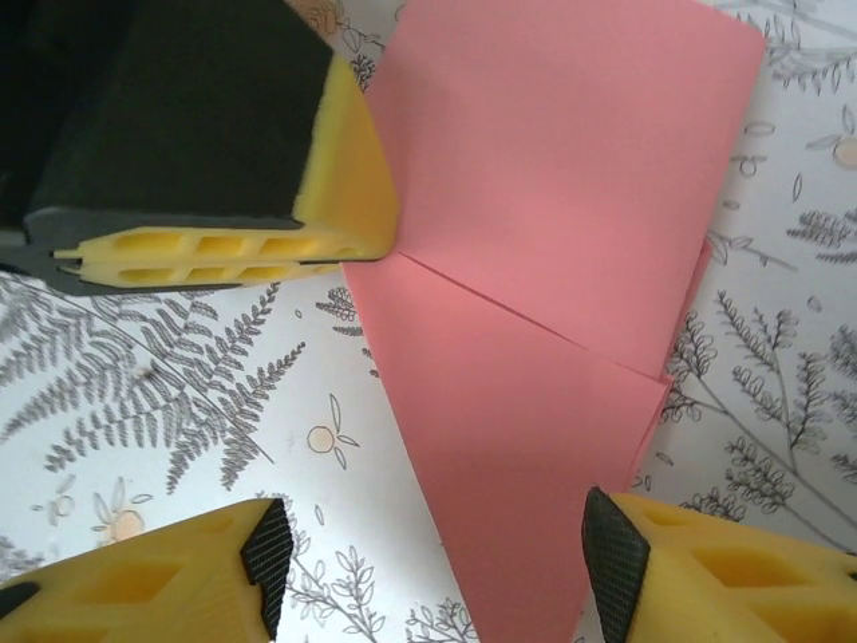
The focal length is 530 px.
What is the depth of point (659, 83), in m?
0.153
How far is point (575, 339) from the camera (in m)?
0.138
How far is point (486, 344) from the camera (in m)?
0.137
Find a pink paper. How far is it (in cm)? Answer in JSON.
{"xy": [557, 133], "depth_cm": 14.6}
